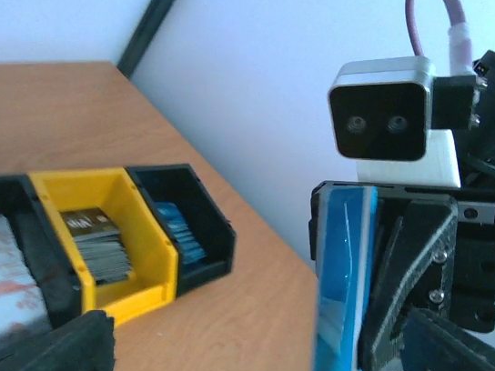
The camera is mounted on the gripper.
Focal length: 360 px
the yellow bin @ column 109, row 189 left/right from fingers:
left 19 cm
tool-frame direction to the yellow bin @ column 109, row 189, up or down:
down
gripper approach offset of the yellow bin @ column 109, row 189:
36 cm
